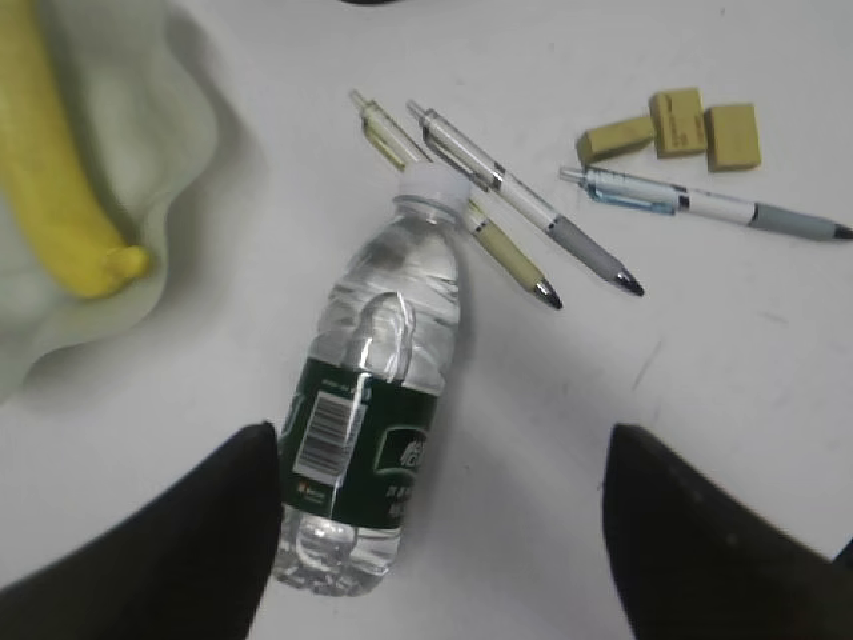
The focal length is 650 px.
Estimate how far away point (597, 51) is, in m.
0.34
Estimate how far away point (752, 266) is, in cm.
32.1
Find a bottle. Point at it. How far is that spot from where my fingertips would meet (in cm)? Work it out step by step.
Where the fingertips would meet: pixel (441, 489), depth: about 12.0 cm
Bottle: pixel (373, 426), depth: about 24.9 cm
Forward = object depth - fingertip depth = 24.9 - 12.0 = 12.9 cm
Right of the fingertips: about -2.3 cm
Down from the fingertips: about 1.4 cm
Straight-line distance = sqrt(forward^2 + right^2 + down^2) = sqrt(12.9^2 + (-2.3)^2 + 1.4^2) = 13.2 cm
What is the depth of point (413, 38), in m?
0.34
